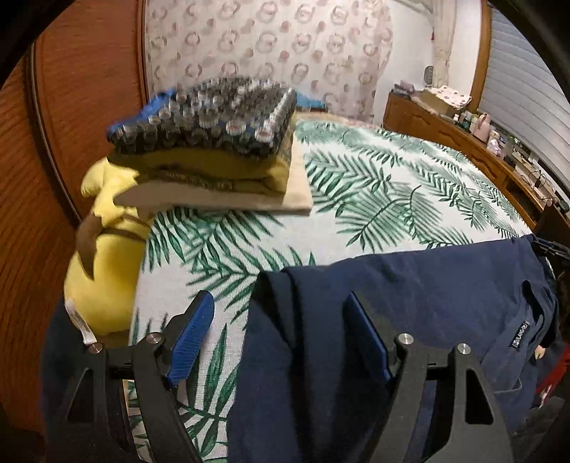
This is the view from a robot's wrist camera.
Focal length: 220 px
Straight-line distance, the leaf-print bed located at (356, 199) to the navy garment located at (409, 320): 138 millimetres.
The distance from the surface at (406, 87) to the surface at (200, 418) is 2353 millimetres.
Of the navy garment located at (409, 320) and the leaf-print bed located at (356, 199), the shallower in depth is the navy garment.
